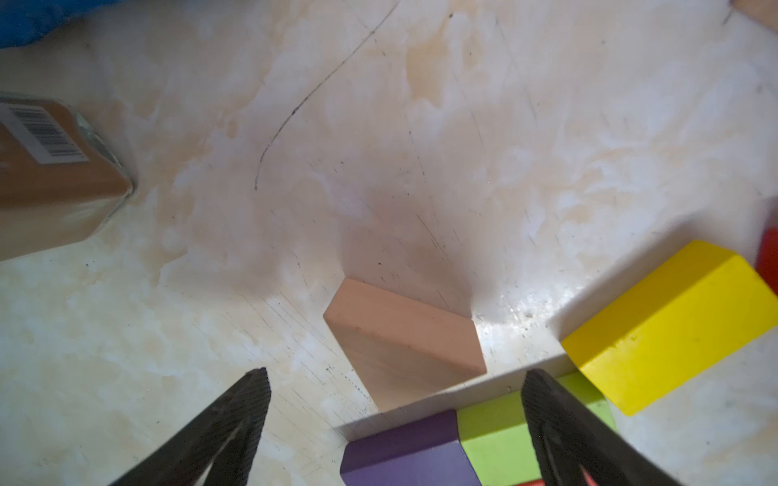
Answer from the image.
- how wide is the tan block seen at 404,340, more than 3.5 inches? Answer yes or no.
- no
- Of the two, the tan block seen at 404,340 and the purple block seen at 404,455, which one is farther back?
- the purple block
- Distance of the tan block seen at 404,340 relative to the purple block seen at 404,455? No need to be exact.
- about 0.07 metres
